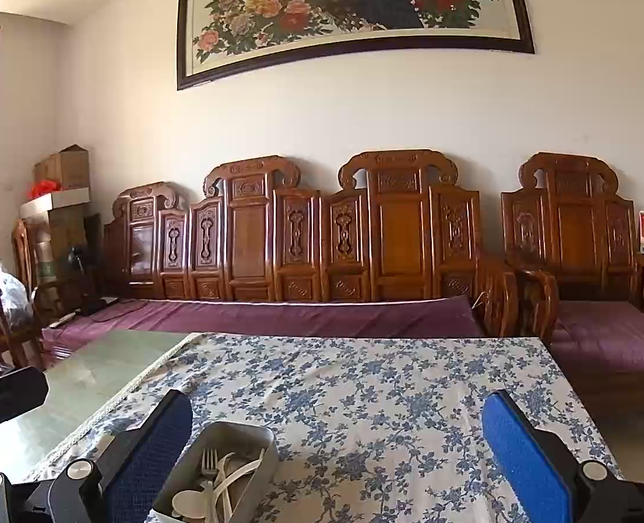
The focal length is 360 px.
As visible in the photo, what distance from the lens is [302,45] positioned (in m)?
1.497

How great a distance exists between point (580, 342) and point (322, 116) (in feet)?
4.551

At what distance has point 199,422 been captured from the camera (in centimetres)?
60.0

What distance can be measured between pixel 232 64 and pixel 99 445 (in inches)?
68.10

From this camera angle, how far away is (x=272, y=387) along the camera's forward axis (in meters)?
0.715

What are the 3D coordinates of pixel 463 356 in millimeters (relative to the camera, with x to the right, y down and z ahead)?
(327, 215, 764)

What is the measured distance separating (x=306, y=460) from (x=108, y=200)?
2.133 meters

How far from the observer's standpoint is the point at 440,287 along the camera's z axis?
1.450 m

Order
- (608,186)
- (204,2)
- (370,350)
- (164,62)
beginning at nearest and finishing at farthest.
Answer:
(370,350) → (608,186) → (204,2) → (164,62)

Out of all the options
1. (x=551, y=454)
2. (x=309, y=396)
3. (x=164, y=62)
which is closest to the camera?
(x=551, y=454)

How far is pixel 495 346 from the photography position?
31.06 inches

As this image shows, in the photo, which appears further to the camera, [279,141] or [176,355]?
[279,141]

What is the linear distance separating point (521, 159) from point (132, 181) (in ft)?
6.802

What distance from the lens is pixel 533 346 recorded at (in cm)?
75.6

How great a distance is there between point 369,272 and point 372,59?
0.981m

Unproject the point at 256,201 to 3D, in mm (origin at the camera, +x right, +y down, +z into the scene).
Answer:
(-312, -286, 1677)

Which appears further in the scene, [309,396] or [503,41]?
[503,41]

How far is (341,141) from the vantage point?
1.573 m

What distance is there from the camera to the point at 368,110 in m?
1.512

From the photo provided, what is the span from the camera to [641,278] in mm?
1110

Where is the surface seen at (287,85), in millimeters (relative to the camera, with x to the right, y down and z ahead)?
(-170, -847, 1578)

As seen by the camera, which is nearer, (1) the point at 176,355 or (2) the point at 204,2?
(1) the point at 176,355

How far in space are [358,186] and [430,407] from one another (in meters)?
1.142
